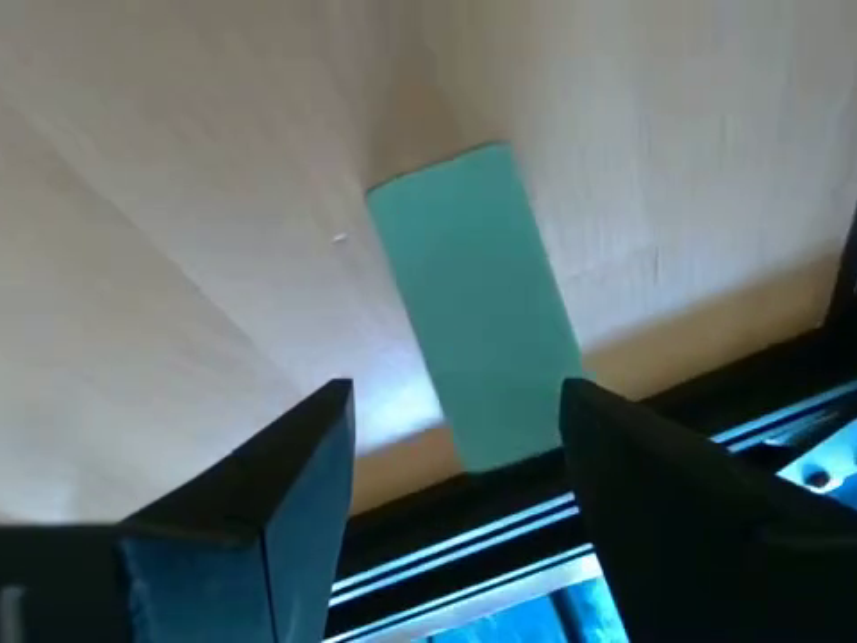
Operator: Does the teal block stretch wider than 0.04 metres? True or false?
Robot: false
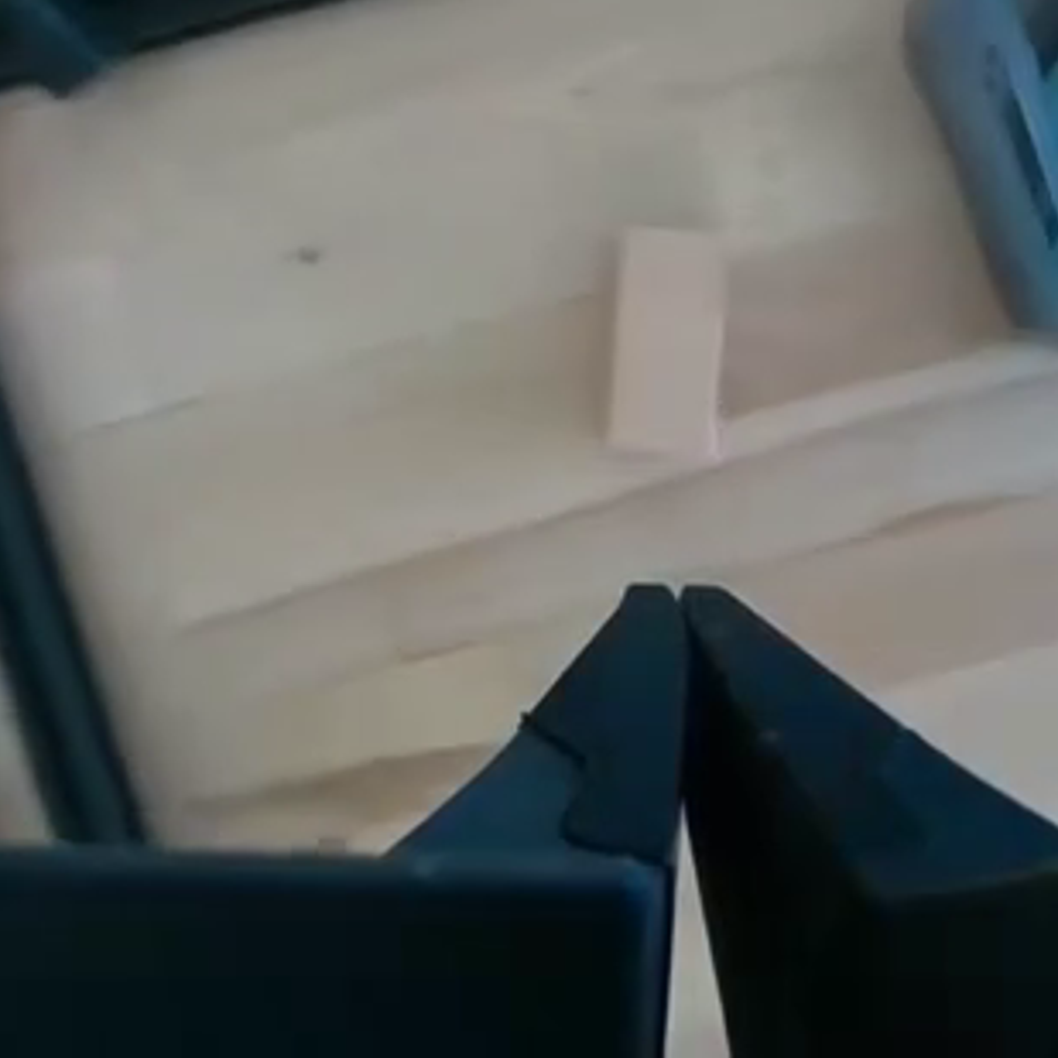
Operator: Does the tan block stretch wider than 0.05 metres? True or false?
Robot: false
